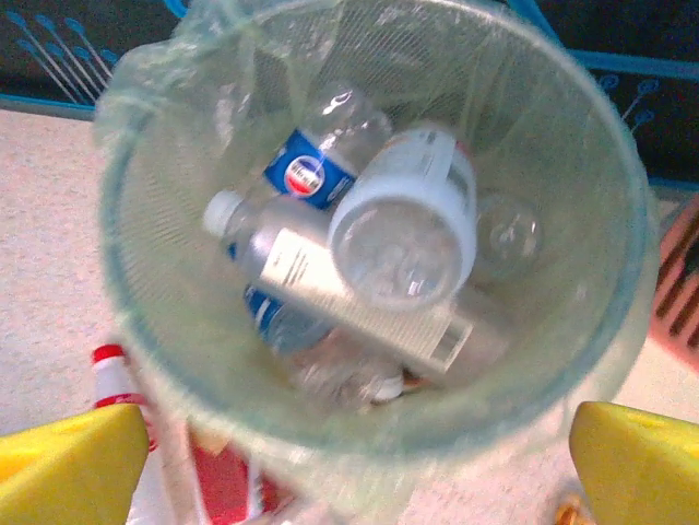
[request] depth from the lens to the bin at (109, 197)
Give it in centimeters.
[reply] About 21 centimetres.
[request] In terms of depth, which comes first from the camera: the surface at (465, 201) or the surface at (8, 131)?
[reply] The surface at (465, 201).
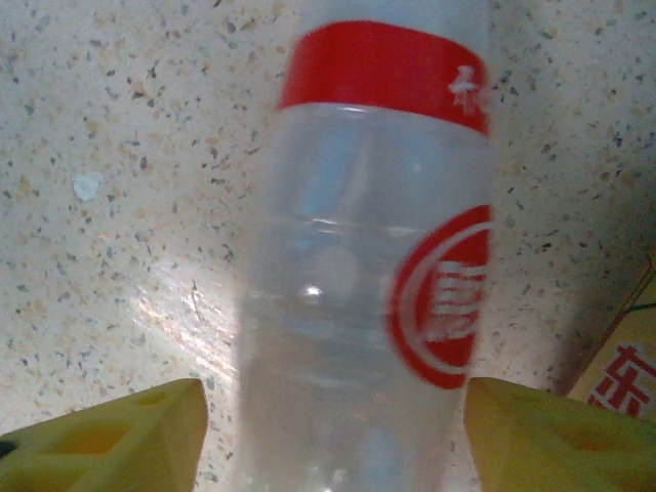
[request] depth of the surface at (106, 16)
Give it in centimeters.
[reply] About 11 centimetres.
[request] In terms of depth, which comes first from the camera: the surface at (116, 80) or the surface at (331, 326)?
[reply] The surface at (331, 326).
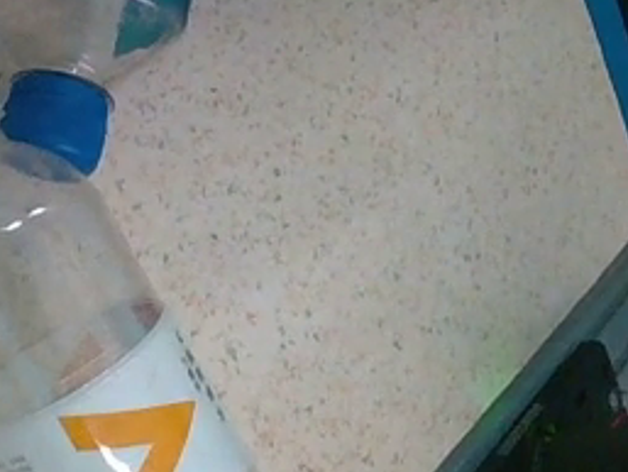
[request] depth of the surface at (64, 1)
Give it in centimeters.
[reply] About 26 centimetres.
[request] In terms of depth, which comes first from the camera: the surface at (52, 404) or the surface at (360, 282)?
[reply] The surface at (52, 404).
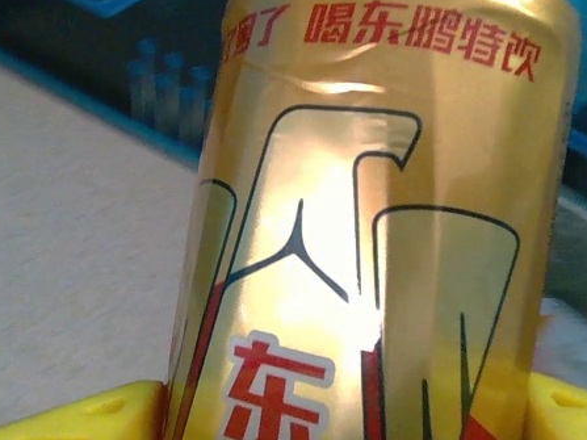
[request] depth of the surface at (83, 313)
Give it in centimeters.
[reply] About 54 centimetres.
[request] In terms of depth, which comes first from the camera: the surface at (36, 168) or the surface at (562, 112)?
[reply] The surface at (562, 112).
